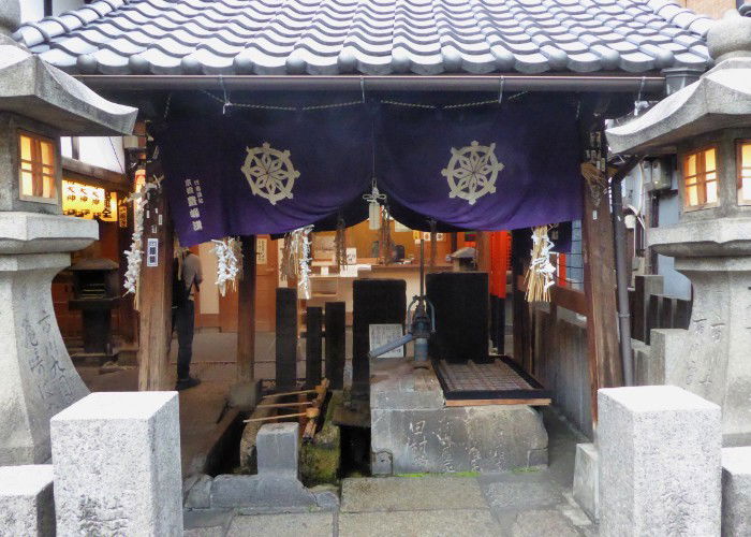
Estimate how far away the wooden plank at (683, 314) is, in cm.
534.0
